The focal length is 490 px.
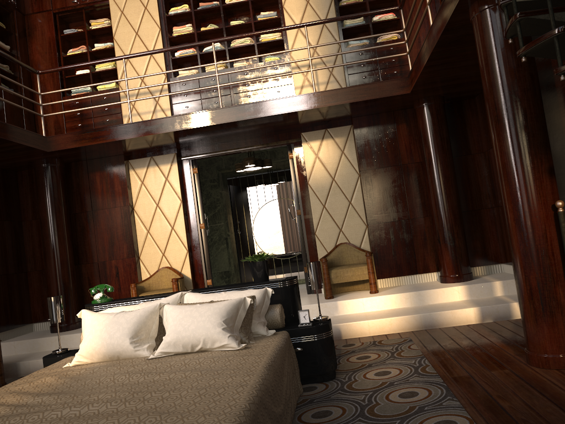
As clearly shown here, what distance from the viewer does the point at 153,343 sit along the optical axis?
2.80m

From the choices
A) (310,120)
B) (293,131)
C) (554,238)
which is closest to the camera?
(554,238)

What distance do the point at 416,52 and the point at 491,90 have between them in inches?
114

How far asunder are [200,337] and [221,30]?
449 centimetres

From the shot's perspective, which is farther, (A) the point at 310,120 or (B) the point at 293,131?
(B) the point at 293,131

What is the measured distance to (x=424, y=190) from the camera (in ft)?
17.7

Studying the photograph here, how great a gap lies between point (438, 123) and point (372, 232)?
1.35 m

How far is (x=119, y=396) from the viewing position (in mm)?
1948

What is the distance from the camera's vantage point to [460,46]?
12.2 ft

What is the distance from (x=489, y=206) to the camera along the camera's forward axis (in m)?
5.31

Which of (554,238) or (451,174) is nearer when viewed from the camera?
(554,238)

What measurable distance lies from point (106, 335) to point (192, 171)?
342 cm

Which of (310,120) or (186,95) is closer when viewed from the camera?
(310,120)

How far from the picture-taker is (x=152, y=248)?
577cm

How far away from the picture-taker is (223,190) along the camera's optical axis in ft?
24.6

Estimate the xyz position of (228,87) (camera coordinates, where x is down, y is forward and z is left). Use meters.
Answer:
(-1.48, 5.84, 0.65)

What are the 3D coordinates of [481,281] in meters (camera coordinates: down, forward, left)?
(0.68, 4.81, -1.96)

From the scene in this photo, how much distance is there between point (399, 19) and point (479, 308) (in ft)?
11.4

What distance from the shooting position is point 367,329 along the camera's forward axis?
430 centimetres

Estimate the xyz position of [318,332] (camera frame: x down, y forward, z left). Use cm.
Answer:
(76, 309, -22)

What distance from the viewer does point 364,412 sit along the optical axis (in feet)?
8.15

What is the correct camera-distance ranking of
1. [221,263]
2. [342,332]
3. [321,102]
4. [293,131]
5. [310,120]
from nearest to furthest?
[342,332], [321,102], [310,120], [293,131], [221,263]

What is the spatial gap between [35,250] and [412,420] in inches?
198
